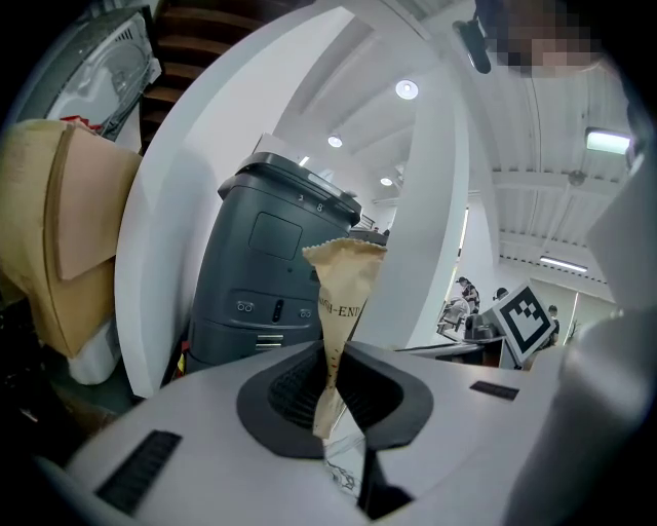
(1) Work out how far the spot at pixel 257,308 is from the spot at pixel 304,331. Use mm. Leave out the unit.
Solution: 227
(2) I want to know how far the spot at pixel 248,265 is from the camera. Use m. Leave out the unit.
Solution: 0.450
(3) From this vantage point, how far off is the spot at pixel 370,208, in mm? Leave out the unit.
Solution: 6136
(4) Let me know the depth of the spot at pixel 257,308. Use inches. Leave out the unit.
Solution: 19.1
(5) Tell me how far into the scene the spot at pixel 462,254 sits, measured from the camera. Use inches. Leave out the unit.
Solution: 171.5
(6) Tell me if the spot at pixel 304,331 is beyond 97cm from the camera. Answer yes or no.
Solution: no
